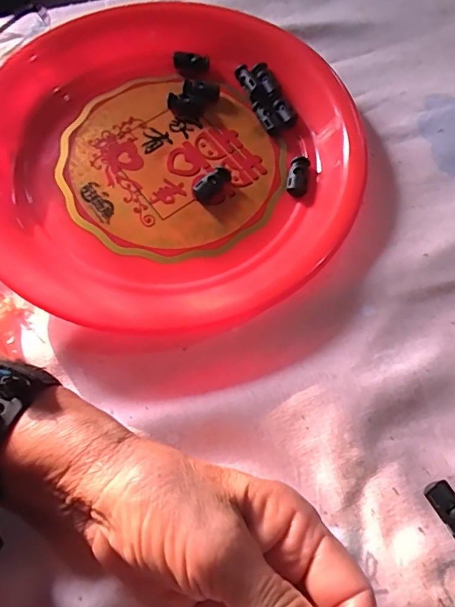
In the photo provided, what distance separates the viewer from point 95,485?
0.200 m

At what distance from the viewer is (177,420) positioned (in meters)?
0.264

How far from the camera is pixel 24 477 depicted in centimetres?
21.7

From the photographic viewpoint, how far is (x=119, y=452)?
0.672 feet

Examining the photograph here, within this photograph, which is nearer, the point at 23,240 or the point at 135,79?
the point at 23,240

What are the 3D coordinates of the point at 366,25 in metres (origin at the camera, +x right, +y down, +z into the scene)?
(0.114, -0.229, 0.373)

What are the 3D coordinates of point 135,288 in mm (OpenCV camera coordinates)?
(-56, -9, 286)

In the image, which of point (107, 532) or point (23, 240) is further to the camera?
point (23, 240)

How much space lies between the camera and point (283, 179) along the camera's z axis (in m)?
0.318

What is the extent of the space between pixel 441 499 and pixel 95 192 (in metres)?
0.274

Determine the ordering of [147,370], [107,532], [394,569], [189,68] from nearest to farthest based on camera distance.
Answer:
[107,532]
[394,569]
[147,370]
[189,68]

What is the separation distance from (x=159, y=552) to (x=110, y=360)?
126 mm

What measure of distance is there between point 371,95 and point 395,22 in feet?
0.289

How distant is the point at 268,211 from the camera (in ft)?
1.024

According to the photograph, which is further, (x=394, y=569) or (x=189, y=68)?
(x=189, y=68)

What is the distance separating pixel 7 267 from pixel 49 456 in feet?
0.390

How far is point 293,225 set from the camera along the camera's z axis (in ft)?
1.003

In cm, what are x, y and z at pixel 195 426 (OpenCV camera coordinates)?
(-1.7, 6.8, 26.2)

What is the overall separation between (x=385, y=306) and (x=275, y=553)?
15.3 centimetres

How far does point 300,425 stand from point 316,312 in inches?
2.63

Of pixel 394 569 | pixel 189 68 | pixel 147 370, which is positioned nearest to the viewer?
pixel 394 569

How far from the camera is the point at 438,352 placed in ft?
0.891

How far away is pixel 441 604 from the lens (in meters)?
0.226
